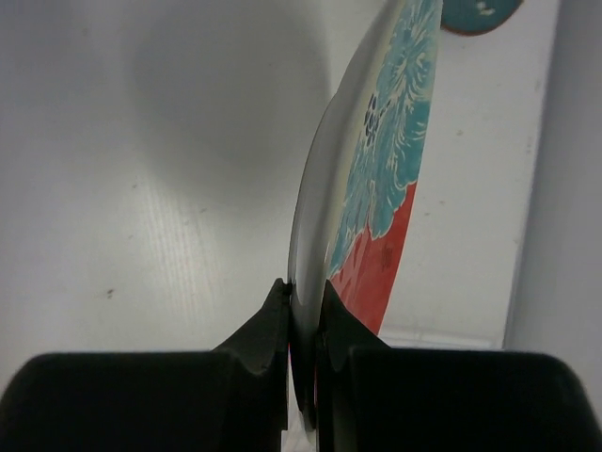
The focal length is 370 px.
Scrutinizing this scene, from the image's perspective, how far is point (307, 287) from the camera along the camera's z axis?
0.331ft

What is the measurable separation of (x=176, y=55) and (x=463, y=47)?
0.319m

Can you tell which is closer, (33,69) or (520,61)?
(33,69)

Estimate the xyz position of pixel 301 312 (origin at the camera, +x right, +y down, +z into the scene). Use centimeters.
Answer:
(-0.1, 2.3, 10.3)

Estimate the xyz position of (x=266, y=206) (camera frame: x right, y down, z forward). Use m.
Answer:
(-0.039, -0.022, 0.369)

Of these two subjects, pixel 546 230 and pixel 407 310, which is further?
pixel 546 230

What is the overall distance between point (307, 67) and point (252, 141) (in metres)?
0.086

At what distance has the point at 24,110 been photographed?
25.8 centimetres

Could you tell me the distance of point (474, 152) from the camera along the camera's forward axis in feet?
1.586

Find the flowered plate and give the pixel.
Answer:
(386,188)

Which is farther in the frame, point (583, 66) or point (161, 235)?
point (583, 66)

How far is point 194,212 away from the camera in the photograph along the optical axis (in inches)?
13.24

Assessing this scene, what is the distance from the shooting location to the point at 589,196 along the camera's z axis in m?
0.526

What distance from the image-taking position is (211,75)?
30.7cm

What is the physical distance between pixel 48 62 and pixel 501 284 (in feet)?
2.151

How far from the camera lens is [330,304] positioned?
111 millimetres

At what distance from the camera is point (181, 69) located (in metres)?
0.295

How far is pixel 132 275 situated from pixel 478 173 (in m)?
0.441
